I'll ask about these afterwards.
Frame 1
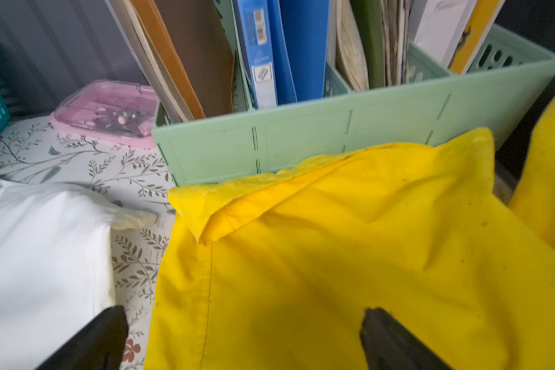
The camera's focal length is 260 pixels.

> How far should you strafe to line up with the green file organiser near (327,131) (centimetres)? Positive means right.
6.7
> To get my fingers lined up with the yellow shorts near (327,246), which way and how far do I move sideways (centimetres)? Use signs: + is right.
6.5
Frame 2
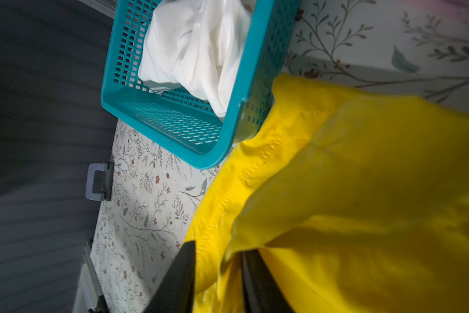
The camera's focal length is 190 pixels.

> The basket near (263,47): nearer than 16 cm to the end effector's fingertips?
yes
